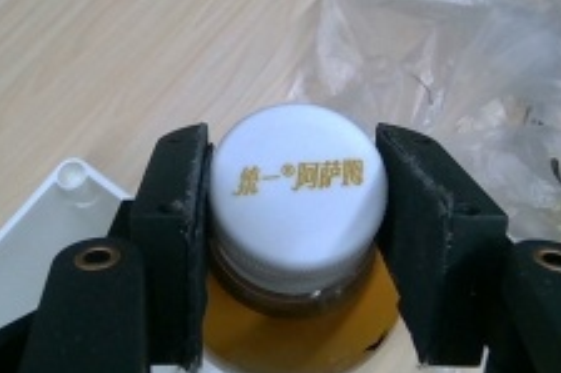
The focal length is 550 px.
The plastic bag located at (509, 38), compared to the white cap located at (299, 171), appears on the right side in the image.
The answer for where the bottle is vertically in the image relative to the white cap located at (299, 171) is down.
With respect to the white cap located at (299, 171), the white tray located at (66, 214) is positioned to the left in the frame.
The photo shows the bottle, relative to the plastic bag located at (509, 38), on the left.
The plastic bag located at (509, 38) is the target; the vertical direction the bottle needs to travel in the image is up.
Vertical direction of the white tray located at (66, 214) from the plastic bag located at (509, 38) in the frame: down
Pushing the plastic bag located at (509, 38) to the white cap located at (299, 171) moves it, in depth from the camera, closer
the white tray located at (66, 214) is the destination; in depth from the camera, the bottle goes farther
